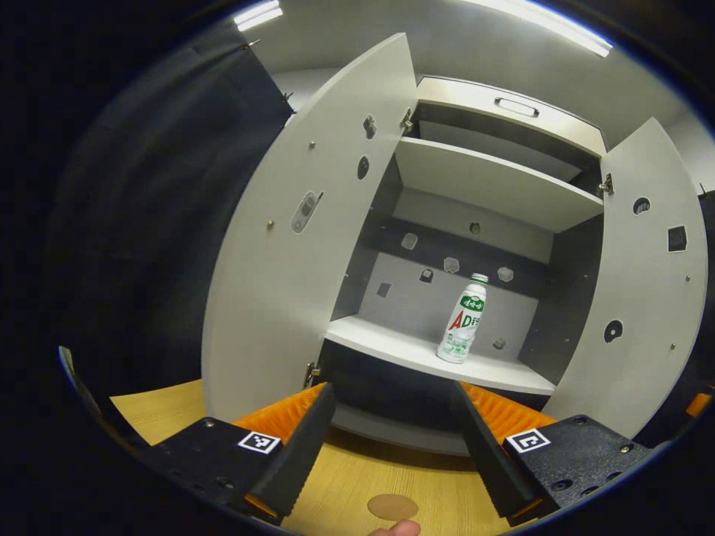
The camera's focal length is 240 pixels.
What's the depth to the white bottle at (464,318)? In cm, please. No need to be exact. around 39 centimeters
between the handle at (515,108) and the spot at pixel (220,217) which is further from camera the spot at pixel (220,217)
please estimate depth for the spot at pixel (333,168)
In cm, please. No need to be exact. around 25 centimeters
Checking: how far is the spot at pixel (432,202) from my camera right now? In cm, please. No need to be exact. around 63 centimeters
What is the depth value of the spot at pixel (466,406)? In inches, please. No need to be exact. around 4 inches
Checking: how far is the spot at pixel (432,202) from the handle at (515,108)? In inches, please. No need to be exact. around 15 inches
